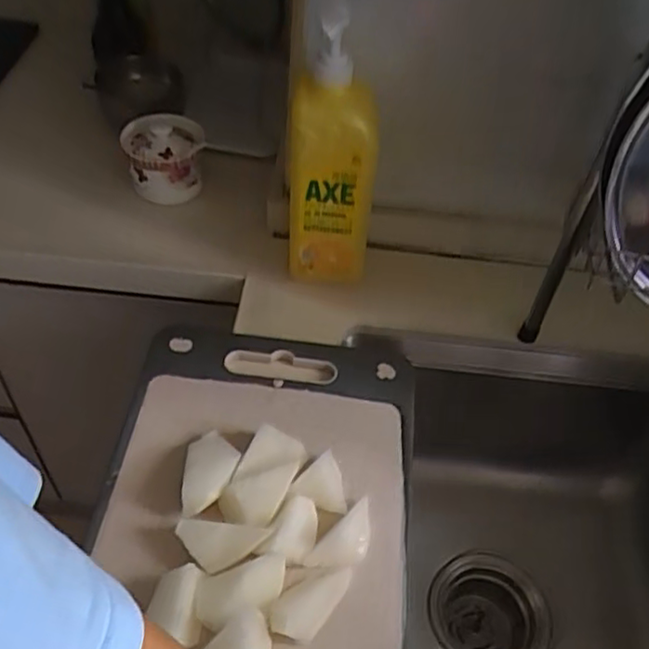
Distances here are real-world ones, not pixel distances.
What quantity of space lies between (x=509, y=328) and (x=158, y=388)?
1.216ft

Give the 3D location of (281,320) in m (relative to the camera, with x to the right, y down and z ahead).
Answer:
(-0.049, -0.004, 0.738)

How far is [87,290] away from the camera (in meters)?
0.81

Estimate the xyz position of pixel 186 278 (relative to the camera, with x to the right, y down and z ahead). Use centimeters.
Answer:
(-15.6, -5.2, 74.4)

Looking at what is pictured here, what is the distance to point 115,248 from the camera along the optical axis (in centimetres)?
75.3

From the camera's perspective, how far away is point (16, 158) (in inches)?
33.94

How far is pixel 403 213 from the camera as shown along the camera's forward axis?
0.79m

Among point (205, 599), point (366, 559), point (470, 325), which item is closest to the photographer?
point (205, 599)

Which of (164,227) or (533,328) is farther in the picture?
(164,227)

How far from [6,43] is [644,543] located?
3.634 ft

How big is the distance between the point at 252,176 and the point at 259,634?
1.838 feet

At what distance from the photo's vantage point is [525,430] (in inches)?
30.62

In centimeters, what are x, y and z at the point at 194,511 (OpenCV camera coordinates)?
(-10.5, 15.1, 52.0)

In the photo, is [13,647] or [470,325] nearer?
[13,647]

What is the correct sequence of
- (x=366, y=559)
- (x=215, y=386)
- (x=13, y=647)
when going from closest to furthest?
1. (x=13, y=647)
2. (x=366, y=559)
3. (x=215, y=386)

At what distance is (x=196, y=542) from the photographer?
0.50m

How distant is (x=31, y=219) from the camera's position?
0.81 meters

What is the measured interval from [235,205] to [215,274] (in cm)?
13.5

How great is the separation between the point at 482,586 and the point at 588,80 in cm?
58.3

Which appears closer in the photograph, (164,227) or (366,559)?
(366,559)

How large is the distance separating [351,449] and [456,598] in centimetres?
33.9

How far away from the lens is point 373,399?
632 millimetres

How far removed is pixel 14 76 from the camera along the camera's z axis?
92.5cm
